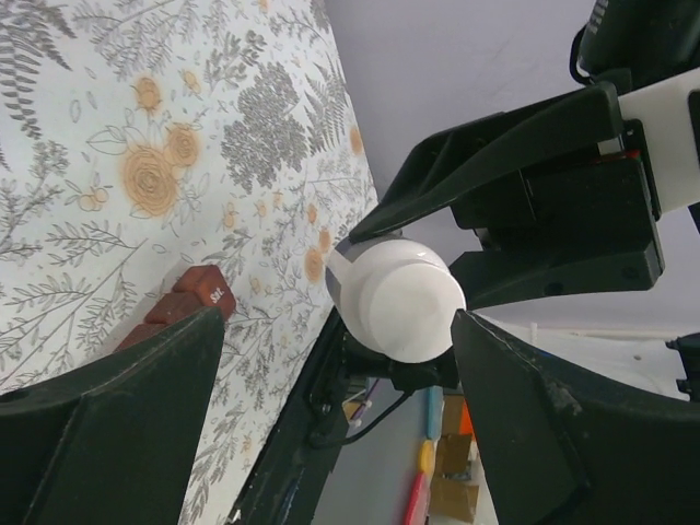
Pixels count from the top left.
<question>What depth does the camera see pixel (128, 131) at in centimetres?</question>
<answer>25.9cm.</answer>
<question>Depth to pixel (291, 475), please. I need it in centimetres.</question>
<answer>41.1cm.</answer>
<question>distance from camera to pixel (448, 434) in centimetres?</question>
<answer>219.8cm.</answer>
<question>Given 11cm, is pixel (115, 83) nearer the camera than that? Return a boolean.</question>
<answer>False</answer>
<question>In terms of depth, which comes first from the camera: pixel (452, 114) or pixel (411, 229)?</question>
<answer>Pixel (452, 114).</answer>
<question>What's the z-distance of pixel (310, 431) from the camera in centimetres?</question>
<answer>44.3cm.</answer>
